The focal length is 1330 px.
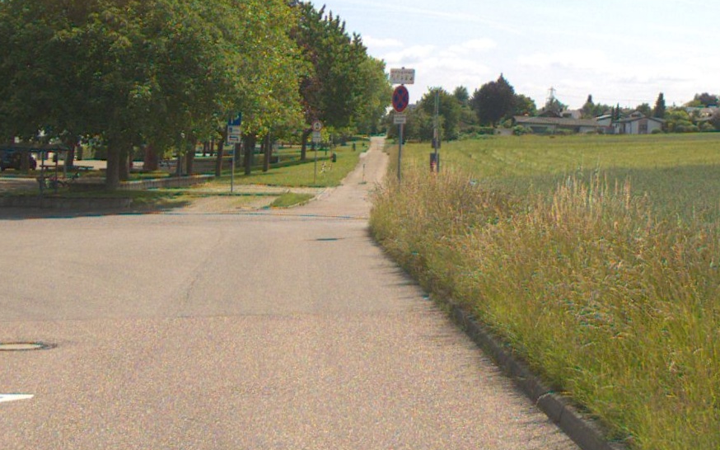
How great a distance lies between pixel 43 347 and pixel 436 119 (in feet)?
78.3

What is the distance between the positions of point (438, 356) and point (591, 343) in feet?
9.60

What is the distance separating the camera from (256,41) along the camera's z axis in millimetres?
65214

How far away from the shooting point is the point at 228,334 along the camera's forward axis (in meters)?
13.1

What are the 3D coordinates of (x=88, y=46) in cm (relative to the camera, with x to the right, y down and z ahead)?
(-1021, -637, 4953)

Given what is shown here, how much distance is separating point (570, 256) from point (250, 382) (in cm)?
299

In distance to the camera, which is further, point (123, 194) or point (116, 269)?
point (123, 194)

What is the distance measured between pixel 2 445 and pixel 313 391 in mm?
2697

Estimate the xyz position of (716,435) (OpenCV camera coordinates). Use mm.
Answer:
(1607, 904, 6086)

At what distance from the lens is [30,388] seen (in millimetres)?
9687

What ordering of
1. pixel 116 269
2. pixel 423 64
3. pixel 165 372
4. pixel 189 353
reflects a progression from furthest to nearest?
pixel 423 64 → pixel 116 269 → pixel 189 353 → pixel 165 372

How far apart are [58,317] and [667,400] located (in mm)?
9466

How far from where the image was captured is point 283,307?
1575 centimetres

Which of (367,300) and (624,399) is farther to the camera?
(367,300)

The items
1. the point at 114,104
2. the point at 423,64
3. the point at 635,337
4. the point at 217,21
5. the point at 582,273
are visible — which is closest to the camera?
the point at 635,337

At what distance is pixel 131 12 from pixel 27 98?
16.4ft

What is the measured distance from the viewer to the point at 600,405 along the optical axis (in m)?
7.91

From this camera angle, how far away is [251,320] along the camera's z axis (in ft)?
47.3

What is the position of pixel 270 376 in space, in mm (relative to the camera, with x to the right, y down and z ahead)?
(-700, 1117, 10373)

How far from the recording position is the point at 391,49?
1200 inches

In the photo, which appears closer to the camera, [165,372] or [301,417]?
[301,417]

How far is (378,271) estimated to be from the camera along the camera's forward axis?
67.4 feet

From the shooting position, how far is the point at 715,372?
23.4 ft
